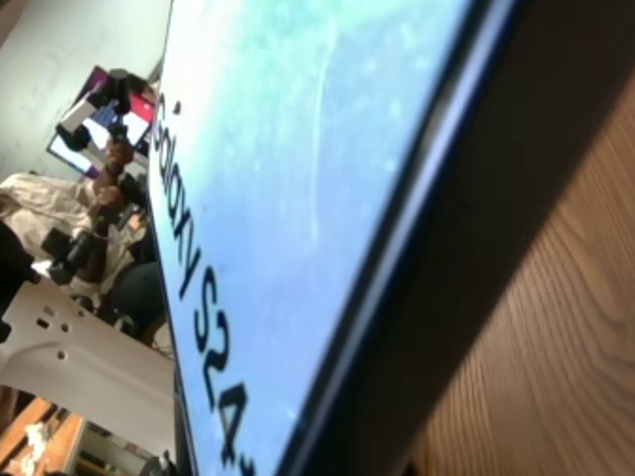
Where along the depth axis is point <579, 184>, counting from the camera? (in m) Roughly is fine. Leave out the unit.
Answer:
0.60
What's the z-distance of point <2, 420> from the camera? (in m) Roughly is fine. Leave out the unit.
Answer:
2.32
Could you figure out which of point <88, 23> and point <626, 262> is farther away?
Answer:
point <88, 23>
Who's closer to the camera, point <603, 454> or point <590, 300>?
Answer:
point <603, 454>
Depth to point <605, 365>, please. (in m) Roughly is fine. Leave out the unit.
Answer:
0.47
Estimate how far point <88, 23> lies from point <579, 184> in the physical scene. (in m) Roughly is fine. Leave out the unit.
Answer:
3.31
